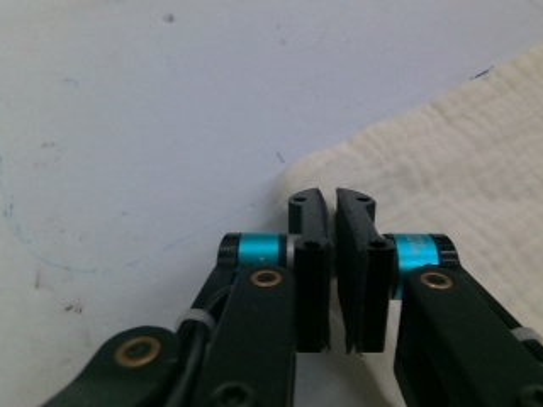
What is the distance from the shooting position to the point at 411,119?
157 mm

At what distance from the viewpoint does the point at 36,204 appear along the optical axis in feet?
0.427

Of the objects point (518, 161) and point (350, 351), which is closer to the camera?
point (350, 351)

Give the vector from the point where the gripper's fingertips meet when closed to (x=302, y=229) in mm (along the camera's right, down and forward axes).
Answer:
(-9, -1, -27)

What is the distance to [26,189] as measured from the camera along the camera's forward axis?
0.436 feet

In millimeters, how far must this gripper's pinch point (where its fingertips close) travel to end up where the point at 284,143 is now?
48

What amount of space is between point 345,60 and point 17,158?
0.144m

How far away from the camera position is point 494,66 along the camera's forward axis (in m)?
0.178

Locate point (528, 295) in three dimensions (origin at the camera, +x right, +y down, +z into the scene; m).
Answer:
(0.086, 0.031, 0.118)

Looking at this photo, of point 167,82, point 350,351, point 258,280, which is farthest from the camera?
point 167,82

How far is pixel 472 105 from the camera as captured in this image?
0.535ft

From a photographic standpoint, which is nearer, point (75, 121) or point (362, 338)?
point (362, 338)

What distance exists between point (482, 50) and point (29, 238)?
0.218 m

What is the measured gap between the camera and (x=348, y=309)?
8.4cm

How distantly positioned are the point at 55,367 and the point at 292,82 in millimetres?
137

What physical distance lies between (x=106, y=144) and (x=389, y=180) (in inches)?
4.31

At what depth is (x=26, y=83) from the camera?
0.159 meters

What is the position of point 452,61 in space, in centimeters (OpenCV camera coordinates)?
(9.1, -7.1, 17.9)

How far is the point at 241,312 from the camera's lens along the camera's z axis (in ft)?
0.201

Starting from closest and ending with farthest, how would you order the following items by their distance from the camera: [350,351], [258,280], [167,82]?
[258,280], [350,351], [167,82]

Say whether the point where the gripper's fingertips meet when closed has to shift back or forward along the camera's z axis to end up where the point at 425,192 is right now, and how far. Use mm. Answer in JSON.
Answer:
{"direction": "forward", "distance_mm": 25}

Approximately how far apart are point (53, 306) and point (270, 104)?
108 millimetres

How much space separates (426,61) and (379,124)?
0.053 meters

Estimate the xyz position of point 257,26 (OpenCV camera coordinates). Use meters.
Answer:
(-0.007, -0.090, 0.187)

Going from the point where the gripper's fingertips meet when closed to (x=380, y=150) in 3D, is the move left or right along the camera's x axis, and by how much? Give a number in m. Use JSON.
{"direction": "right", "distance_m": 0.029}

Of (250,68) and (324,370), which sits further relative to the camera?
(250,68)

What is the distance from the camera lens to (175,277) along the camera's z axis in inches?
4.64
